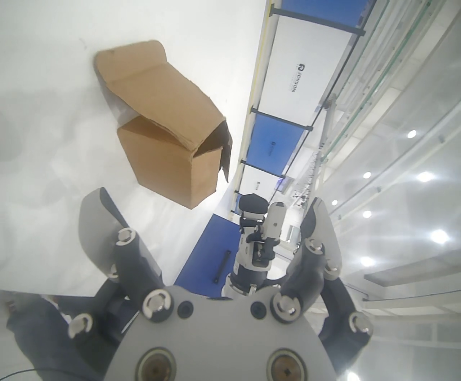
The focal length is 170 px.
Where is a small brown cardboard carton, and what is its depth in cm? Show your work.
Location: (177, 147)
Endpoints: (144, 41), (196, 205)
Size in the image = √((196 - 144)² + (205 - 41)²) = 172 px
Actual size ≈ 16.6 cm
Depth = focal length × actual size / size in the image = 170 × 16.6 / 172 = 16.4 cm
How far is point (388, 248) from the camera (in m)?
4.25
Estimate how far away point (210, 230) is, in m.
0.78
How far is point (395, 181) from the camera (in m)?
3.81
